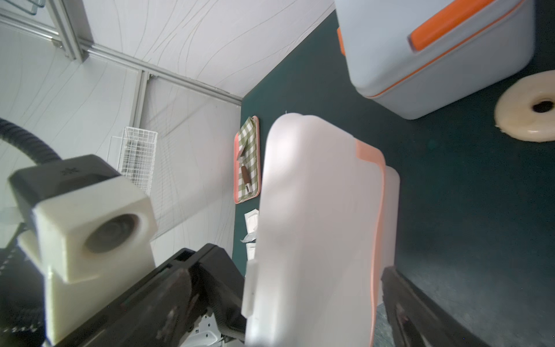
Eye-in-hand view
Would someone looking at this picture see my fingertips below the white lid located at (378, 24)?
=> Yes.
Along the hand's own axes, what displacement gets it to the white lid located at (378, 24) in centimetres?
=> To get to the white lid located at (378, 24): 11.1 cm to the right, 12.9 cm up and 21.3 cm forward.
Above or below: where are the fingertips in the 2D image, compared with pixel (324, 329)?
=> The fingertips appear above pixel (324, 329) in the 2D image.
